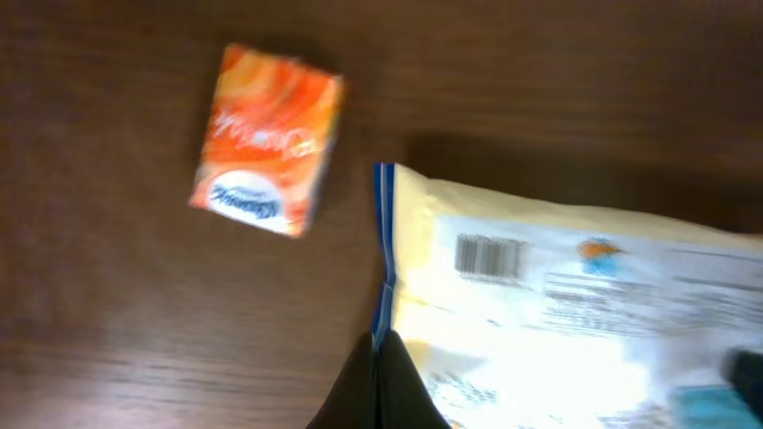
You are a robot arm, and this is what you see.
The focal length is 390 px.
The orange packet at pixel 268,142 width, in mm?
The orange packet at pixel 268,142 is roughly 51 mm across.
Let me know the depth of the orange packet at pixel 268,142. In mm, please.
Looking through the camera, the orange packet at pixel 268,142 is about 163 mm away.
